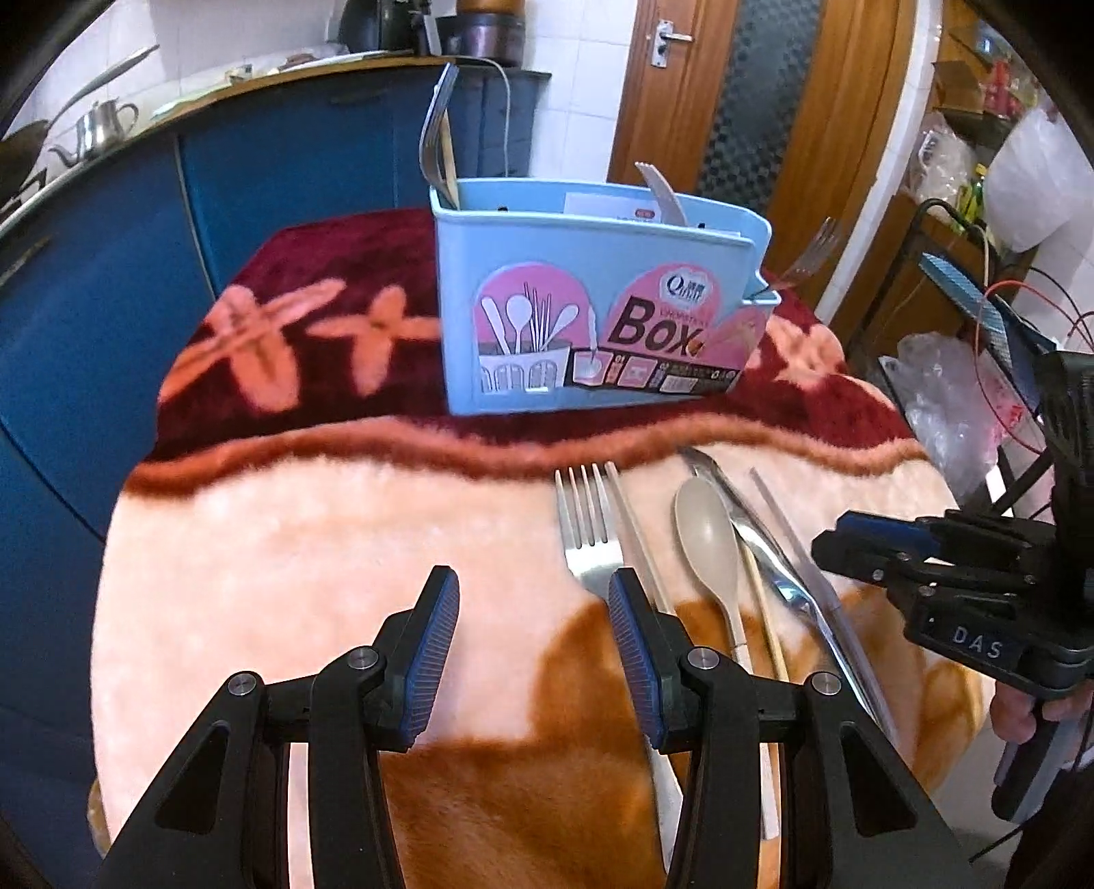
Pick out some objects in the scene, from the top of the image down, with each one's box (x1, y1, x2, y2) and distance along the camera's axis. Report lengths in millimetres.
- light blue plastic box: [431, 178, 779, 415]; 140 mm
- silver metal fork: [751, 217, 843, 297]; 135 mm
- silver table knife: [680, 447, 896, 745]; 151 mm
- wooden chopstick: [605, 462, 676, 615]; 164 mm
- silver metal fork: [555, 464, 624, 600]; 174 mm
- beige spoon: [673, 477, 780, 839]; 177 mm
- wooden chopstick: [738, 542, 790, 682]; 168 mm

